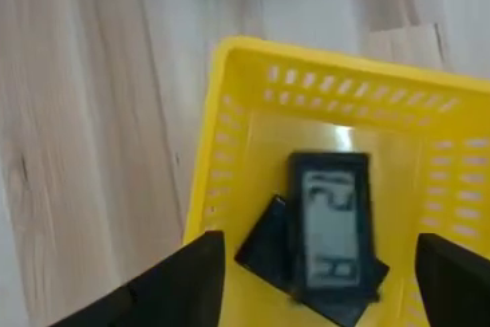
(1) Which side should I shove the grey digit display from, right or left, so it slides out of the frame across the more distant side edge?
Solution: right
(2) The grey digit display would fall on which page of a book spread, left or right, if the image is printed as-is?
Solution: right
